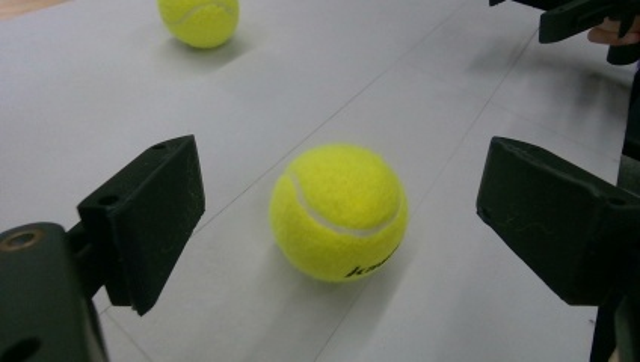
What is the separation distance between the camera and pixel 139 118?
0.771 ft

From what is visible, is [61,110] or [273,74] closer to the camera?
[61,110]

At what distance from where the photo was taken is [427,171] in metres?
0.234

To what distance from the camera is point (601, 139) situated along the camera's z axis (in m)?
0.277

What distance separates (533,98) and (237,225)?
0.292m

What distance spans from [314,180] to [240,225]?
0.240ft

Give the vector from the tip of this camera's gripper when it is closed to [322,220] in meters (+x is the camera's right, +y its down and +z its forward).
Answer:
(-0.004, 0.021, 0.025)

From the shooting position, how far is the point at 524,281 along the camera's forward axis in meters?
0.187

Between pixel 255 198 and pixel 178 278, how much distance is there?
0.062m

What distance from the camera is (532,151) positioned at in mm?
83

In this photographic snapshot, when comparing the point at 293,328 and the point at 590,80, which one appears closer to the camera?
the point at 293,328

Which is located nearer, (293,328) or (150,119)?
(293,328)

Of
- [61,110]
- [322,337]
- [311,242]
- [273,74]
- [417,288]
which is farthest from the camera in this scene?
[273,74]

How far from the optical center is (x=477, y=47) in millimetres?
356

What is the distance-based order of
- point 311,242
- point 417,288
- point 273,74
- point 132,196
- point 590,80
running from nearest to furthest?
1. point 132,196
2. point 311,242
3. point 417,288
4. point 273,74
5. point 590,80

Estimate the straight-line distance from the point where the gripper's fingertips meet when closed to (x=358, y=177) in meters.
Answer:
0.032

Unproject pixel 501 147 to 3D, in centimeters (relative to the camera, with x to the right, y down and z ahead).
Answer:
(4.9, -0.9, 8.7)

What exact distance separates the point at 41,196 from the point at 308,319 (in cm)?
16.8

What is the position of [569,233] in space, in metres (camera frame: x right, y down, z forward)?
(0.053, 0.011, 0.069)

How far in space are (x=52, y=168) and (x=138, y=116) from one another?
6.2cm

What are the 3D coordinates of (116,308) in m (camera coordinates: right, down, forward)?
(-0.096, 0.061, 0.154)

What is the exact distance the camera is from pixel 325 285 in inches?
6.82

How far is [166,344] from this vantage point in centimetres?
14.7

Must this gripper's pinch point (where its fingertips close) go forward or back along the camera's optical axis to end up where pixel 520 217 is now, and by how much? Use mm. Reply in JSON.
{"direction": "back", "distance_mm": 25}

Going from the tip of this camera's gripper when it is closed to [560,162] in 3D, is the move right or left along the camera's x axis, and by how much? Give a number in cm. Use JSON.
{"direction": "right", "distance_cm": 5.2}

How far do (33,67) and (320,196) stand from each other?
280 millimetres

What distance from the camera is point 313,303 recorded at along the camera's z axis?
166 millimetres
